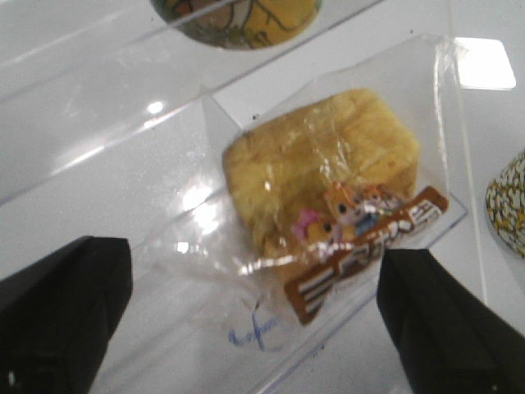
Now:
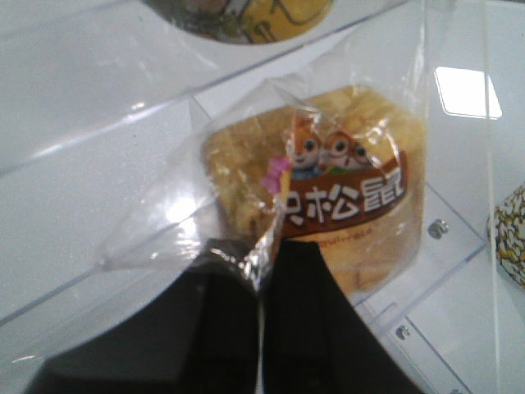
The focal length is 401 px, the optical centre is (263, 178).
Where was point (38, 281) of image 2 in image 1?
hidden
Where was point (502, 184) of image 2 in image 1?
[499, 158]
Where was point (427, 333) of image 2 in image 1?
hidden
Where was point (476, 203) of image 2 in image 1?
[473, 177]
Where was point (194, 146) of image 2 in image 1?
[206, 137]
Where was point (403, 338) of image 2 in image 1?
hidden
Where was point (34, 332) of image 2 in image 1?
hidden
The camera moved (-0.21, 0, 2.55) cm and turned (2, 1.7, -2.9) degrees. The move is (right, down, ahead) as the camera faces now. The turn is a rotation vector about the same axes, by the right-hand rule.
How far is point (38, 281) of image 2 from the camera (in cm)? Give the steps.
Match in image 1: hidden, so can't triangulate
Estimated depth ~ 25.7 cm
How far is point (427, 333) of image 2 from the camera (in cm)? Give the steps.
Match in image 1: hidden, so can't triangulate
Estimated depth ~ 27.7 cm
